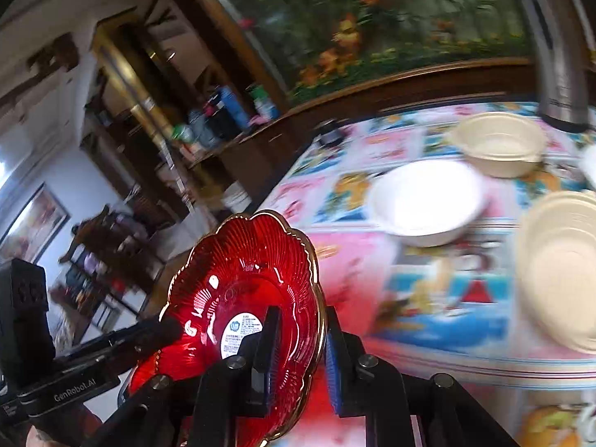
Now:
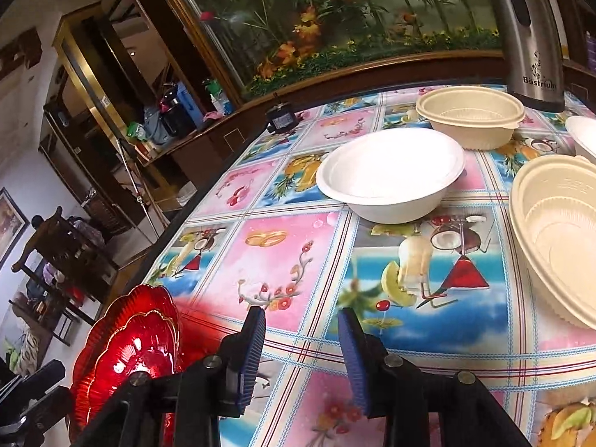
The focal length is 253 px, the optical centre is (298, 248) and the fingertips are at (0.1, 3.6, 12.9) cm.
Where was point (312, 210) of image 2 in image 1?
[360, 229]
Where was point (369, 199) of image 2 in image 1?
[408, 231]
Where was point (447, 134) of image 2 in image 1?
[475, 165]
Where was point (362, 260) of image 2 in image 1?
[399, 275]
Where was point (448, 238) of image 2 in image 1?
[468, 261]
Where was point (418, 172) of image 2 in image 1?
[450, 201]
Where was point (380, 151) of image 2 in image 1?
[418, 181]
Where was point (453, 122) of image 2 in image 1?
[481, 155]
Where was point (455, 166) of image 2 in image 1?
[477, 202]
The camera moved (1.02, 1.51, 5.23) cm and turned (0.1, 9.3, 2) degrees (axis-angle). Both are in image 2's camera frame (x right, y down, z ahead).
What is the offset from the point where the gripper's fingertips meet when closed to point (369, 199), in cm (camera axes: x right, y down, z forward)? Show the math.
Same point in image 1: (408, 231)
Lens distortion: small
With the camera's turn undone = (408, 231) rotated by (-0.1, -9.3, -2) degrees = (361, 229)
Shift in y = 229 - 199 = 30 px
Pixels from centre = 229 - 248 = -19 px
Depth = (focal length * move down - pixels from centre * move ahead) / shift = (253 * 1.51 - (-19) * 5.23) / 30 = (382.03 - (-99.37)) / 30 = 481.4 / 30 = 16.0 cm
Right of the camera = (x - centre x) * depth / focal length = (369 - 298) * 16.0 / 253 = 4.5 cm
Down from the camera = (y - centre y) * depth / focal length = (199 - 248) * 16.0 / 253 = -3.1 cm
Offset = (right, down, depth) - fingertips = (4.5, -3.1, 16.0) - (0.1, 3.6, 12.9) = (4.4, -6.7, 3.1) cm
Between the fingers? no
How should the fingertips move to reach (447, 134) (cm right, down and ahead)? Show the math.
Same point in image 1: (475, 165)
Lens distortion: too large to triangulate
Depth by eye ~ 22.9 cm
Right of the camera ~ 16.8 cm
Down from the camera ~ -12.9 cm
Offset = (right, down, depth) - fingertips = (16.8, -12.9, 22.9) - (0.1, 3.6, 12.9) = (16.7, -16.5, 10.0) cm
Between the fingers? no
